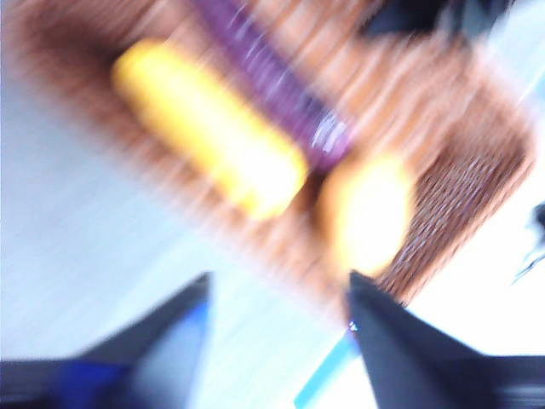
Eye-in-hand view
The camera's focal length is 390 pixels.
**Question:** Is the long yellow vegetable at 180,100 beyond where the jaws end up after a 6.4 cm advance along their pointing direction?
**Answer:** yes

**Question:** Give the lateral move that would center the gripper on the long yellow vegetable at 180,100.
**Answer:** About 6.7 cm to the left, I think.

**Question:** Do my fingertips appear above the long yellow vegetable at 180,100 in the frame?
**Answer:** No.

